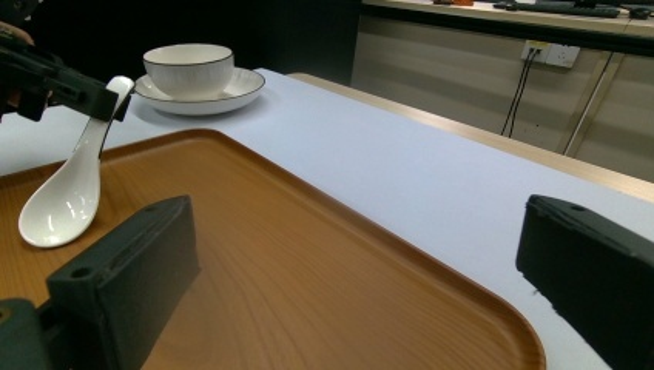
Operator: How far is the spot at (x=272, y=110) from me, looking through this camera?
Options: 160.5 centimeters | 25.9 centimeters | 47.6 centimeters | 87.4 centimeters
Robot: 47.6 centimeters
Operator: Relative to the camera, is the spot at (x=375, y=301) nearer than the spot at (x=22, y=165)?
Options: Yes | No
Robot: Yes
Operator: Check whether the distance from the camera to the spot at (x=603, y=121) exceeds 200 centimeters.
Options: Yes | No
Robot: No
